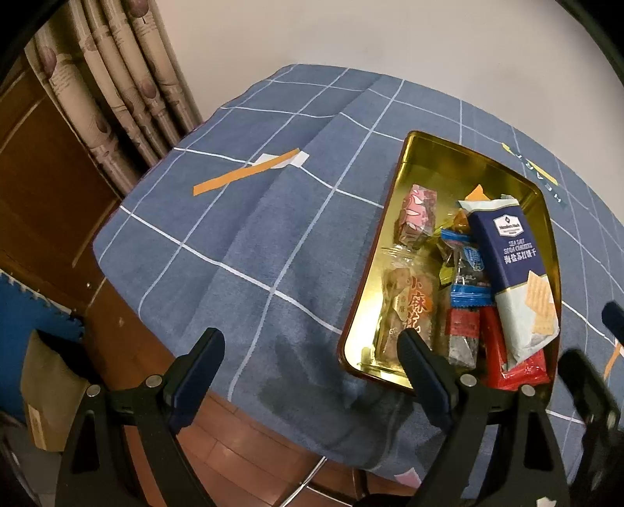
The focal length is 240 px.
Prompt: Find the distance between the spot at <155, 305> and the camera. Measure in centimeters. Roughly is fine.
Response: about 19 cm

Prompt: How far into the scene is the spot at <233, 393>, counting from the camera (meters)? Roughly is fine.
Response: about 0.16 m

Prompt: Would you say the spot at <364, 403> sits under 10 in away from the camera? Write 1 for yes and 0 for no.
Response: 1

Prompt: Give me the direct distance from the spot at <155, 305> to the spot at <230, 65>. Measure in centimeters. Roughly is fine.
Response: about 70 cm

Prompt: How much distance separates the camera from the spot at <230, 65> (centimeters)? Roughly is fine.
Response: about 50 cm

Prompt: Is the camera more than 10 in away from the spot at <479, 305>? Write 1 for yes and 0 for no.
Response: 0

